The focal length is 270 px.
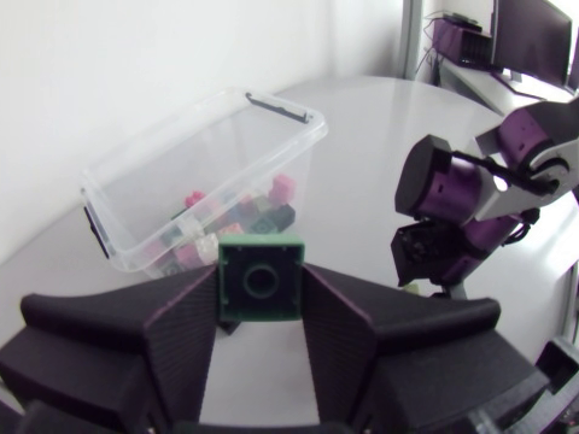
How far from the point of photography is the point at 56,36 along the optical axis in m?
0.265

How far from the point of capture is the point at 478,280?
34.8cm

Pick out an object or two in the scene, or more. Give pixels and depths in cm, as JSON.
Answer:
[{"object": "green brick", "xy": [262, 280], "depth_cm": 9.9}, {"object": "container", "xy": [202, 170], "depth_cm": 41.9}]

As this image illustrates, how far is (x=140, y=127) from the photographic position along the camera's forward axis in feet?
1.694

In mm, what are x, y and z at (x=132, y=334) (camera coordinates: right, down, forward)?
(-25, 20, 37)

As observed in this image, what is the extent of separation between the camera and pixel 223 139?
0.422m

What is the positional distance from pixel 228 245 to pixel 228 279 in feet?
0.042

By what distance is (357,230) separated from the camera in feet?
1.389

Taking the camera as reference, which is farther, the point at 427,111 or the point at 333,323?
the point at 427,111

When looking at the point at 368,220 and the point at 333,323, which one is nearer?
the point at 333,323

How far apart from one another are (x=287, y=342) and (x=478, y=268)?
0.317m

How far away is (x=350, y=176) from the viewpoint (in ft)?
1.650

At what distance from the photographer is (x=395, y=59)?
47.33 inches

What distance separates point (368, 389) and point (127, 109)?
2.002 ft

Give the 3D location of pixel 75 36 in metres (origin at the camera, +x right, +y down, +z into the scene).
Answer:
(-0.379, -0.323, 0.296)

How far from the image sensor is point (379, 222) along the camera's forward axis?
0.432 meters

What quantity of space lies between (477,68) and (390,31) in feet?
1.598

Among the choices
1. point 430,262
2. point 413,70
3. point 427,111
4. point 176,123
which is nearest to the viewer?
point 430,262
